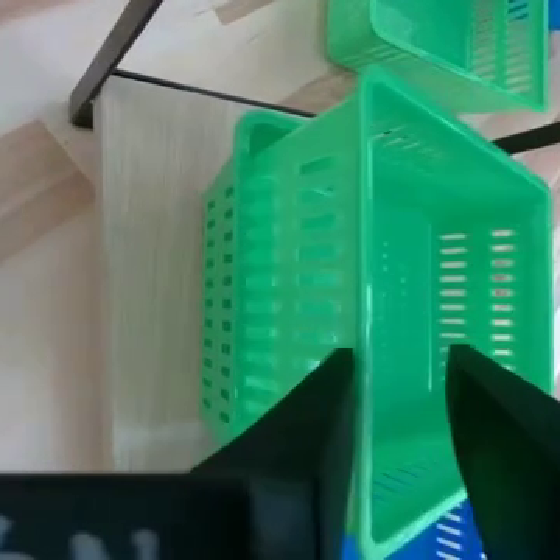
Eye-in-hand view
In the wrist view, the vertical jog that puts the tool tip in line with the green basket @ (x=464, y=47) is 9 cm up.
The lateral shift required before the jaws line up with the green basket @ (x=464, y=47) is 7 cm right.
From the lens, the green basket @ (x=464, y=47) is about 36 cm away.
